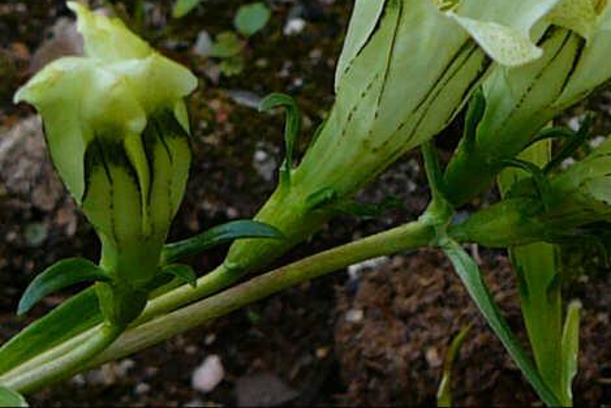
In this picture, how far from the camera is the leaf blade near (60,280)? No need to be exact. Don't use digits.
Six inches
